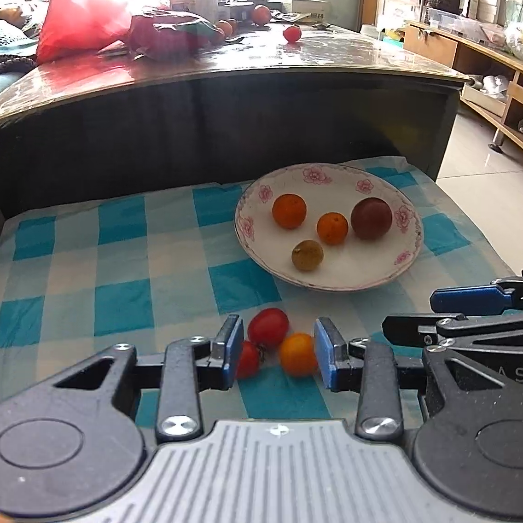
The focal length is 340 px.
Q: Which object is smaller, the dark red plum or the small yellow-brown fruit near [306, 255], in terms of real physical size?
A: small yellow-brown fruit
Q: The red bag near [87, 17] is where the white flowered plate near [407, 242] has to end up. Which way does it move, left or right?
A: left
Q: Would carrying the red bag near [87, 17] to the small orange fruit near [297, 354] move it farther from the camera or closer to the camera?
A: closer
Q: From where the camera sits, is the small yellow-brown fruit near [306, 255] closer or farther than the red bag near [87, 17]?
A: closer
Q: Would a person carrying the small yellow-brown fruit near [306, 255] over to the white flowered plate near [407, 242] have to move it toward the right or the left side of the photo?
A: right
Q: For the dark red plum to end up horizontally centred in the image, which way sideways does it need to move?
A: left
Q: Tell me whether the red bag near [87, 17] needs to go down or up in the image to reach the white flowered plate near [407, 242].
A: down
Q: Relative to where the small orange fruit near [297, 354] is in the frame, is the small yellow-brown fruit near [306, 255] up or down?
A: up
